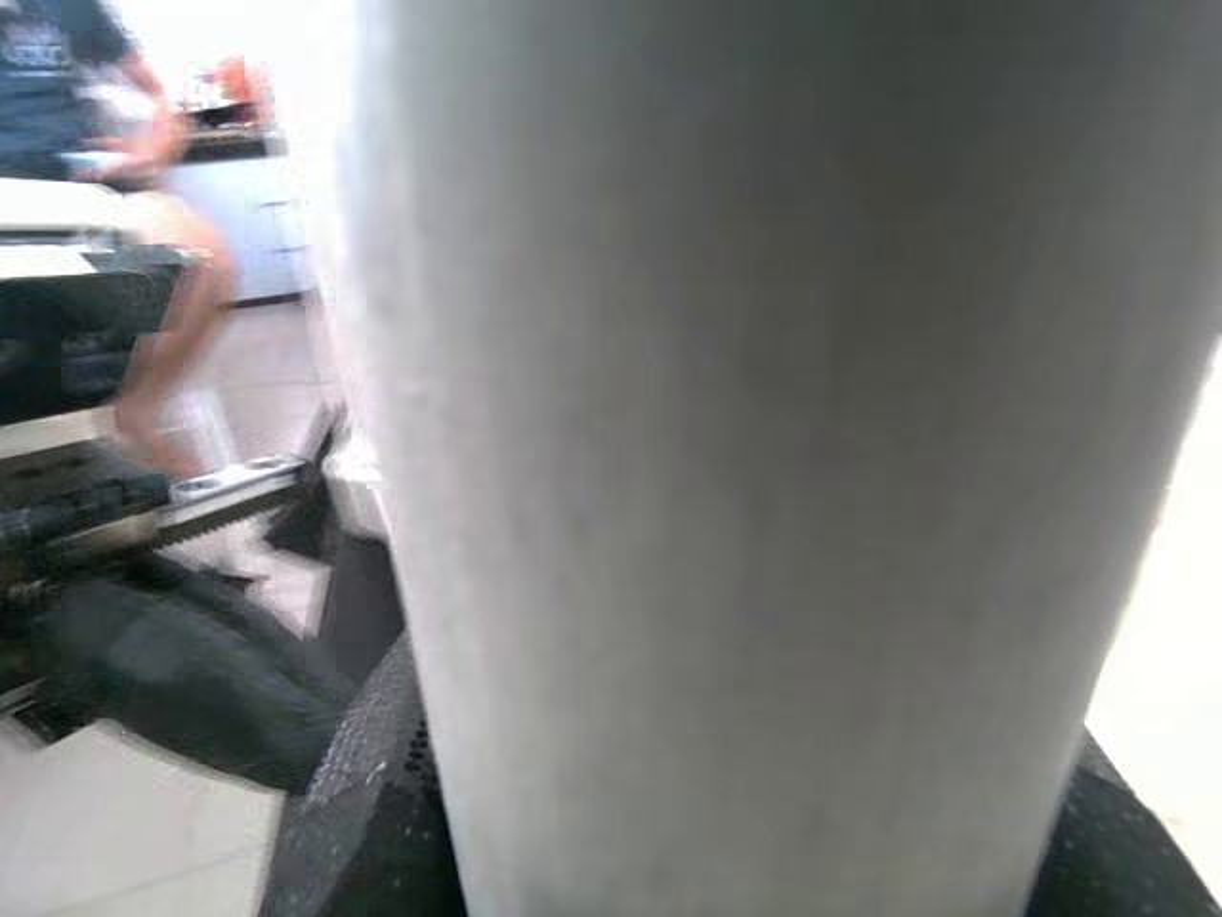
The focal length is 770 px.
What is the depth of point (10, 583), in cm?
13.8
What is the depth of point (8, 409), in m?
0.14
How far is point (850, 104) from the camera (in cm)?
3.6
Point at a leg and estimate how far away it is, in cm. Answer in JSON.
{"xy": [764, 440], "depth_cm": 4.3}
